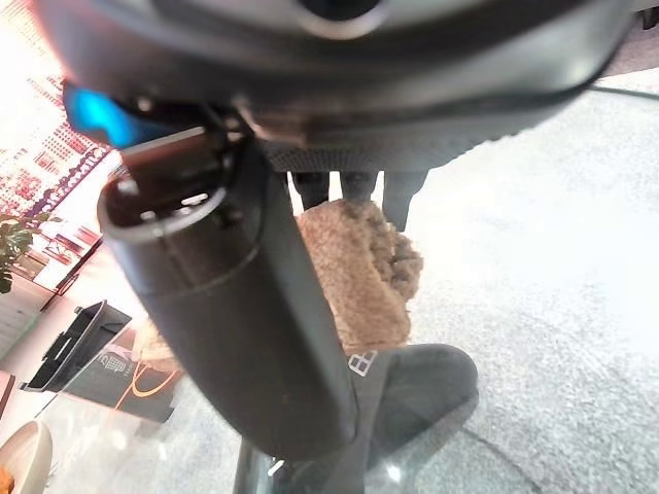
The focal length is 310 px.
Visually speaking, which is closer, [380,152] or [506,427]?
[380,152]

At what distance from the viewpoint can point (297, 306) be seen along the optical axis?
0.07 meters

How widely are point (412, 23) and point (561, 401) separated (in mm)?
466

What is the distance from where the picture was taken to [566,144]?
0.57m

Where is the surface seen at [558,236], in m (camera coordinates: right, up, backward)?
(0.363, 0.028, -0.483)

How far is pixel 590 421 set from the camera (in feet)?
1.11

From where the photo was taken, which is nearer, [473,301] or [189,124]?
[189,124]

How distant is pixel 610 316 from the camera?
0.38 meters

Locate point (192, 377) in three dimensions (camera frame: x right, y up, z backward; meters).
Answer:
(-0.032, -0.030, -0.075)

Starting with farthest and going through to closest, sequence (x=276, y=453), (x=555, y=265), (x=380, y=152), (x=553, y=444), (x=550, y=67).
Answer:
(x=555, y=265) > (x=553, y=444) > (x=276, y=453) > (x=380, y=152) > (x=550, y=67)

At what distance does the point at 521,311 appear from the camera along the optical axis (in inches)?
17.75

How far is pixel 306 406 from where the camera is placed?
8.3cm

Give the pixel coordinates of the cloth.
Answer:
(361,274)

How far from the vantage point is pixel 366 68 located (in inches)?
1.82

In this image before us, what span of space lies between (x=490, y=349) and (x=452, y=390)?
3.50 inches

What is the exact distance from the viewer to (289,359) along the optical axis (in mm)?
74

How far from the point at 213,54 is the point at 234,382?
66 millimetres

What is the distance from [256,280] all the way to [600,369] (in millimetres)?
468
